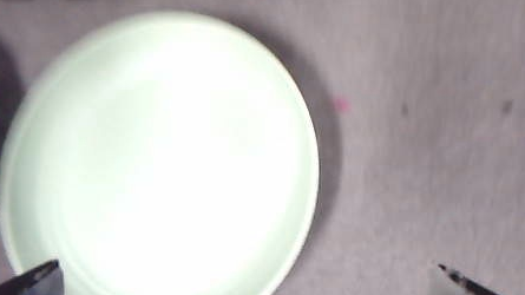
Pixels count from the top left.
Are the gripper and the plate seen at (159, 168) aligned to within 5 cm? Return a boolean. false
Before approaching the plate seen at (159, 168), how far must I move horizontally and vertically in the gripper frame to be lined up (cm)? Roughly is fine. left by 6, then down by 5
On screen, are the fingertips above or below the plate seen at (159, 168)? below
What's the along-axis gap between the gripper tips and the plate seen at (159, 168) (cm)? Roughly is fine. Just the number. 20
